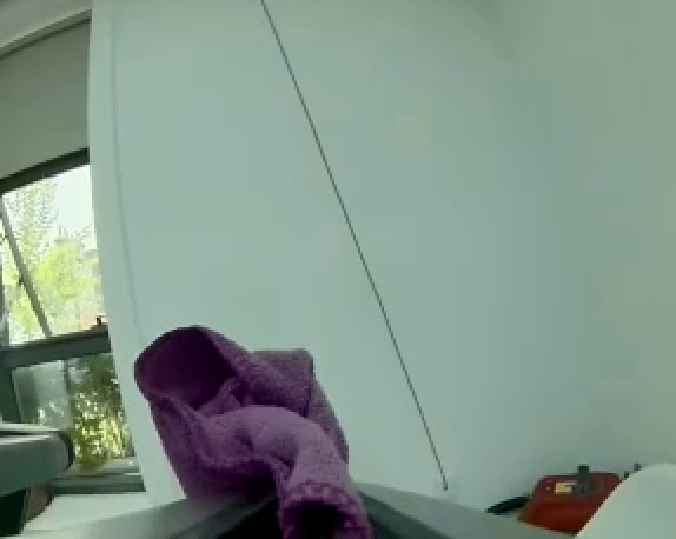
Camera distance of the spot at (x=15, y=290)? (Unit: cm) Answer in JSON. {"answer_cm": 119.5}
Tell me: the spot at (x=307, y=3) or the spot at (x=580, y=48), which is nearer the camera? Answer in JSON. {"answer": "spot at (x=580, y=48)"}
Find the depth of the spot at (x=389, y=257). (Unit: cm) Answer in JSON. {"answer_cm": 106.1}
What's the as-the-crow-flies distance from the spot at (x=307, y=3) to the spot at (x=34, y=387)? (Unit: cm) Answer in JSON. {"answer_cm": 193.5}
